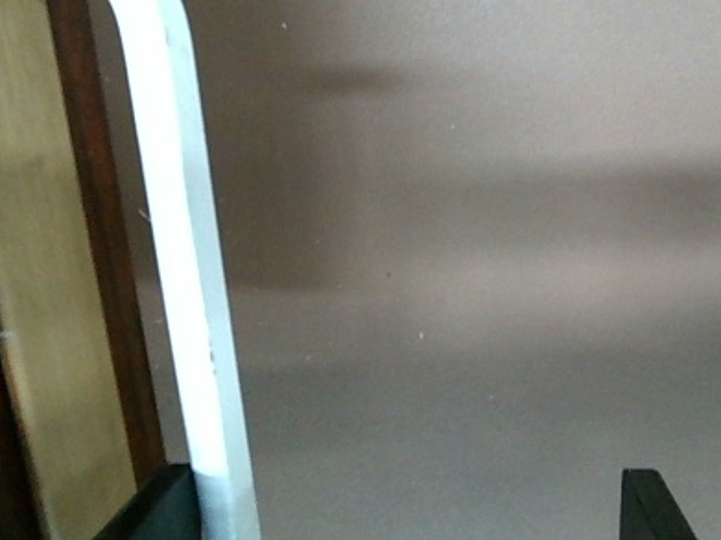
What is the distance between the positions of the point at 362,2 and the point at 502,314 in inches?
5.07

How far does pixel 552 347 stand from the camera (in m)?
0.28

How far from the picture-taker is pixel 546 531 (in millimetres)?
305

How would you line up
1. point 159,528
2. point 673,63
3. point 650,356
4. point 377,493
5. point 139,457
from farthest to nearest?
point 377,493, point 650,356, point 673,63, point 139,457, point 159,528

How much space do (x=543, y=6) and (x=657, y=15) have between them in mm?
40

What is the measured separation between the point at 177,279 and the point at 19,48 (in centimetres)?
5.2

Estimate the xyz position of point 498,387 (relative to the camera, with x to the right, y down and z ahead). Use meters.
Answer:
(0.056, 0.047, 0.288)

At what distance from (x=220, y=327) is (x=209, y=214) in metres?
0.02

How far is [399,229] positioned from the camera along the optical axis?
0.908ft

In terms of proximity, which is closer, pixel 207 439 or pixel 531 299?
pixel 207 439

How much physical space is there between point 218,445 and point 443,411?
16.5 cm

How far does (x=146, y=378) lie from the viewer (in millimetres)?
178

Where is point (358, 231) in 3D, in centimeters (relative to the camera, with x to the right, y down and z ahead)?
(0.0, -1.5, 28.1)

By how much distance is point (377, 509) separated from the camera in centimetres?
32.1

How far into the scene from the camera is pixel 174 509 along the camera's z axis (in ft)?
0.48

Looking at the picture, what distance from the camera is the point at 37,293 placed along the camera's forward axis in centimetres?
14.5

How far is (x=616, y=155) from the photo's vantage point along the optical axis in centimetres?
24.8

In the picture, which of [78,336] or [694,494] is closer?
[78,336]

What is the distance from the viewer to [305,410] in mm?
313

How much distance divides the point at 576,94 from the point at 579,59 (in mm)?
12

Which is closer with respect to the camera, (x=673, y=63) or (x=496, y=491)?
(x=673, y=63)

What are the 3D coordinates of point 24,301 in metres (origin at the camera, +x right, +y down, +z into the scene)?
(-0.062, 0.005, 0.142)

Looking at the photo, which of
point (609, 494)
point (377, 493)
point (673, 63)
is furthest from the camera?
point (377, 493)
